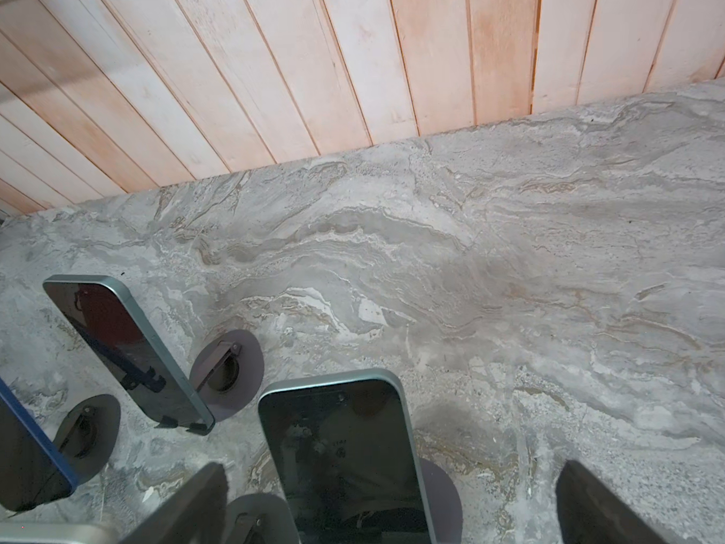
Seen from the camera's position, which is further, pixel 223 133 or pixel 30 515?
pixel 223 133

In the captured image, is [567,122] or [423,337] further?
[567,122]

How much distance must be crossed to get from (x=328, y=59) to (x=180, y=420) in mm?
358

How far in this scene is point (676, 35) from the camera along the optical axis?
31.3 cm

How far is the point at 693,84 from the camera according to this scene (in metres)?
0.345

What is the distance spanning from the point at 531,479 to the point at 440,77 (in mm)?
363

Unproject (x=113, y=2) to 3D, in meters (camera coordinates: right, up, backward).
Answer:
(-0.249, 0.254, -0.392)

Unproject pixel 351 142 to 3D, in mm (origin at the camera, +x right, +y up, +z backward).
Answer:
(-13, 156, -472)

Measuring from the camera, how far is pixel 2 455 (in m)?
0.332

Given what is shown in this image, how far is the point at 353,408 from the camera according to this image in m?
0.165

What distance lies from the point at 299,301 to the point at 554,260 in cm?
25.4

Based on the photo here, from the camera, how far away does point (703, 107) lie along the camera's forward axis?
0.329 meters

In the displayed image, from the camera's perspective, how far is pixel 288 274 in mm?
407

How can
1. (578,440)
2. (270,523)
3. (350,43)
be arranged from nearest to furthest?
(578,440), (270,523), (350,43)

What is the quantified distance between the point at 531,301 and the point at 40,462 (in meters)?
0.443

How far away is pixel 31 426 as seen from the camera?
32.4cm

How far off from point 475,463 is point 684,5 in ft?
1.335

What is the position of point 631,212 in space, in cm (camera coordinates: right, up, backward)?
(24.5, 5.1, -30.5)

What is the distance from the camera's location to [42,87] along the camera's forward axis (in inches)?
19.11

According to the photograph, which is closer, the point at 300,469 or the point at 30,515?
the point at 300,469

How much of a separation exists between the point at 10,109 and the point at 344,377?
0.623 meters

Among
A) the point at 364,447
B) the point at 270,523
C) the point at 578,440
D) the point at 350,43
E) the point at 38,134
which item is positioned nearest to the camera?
the point at 364,447

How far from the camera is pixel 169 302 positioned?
451mm
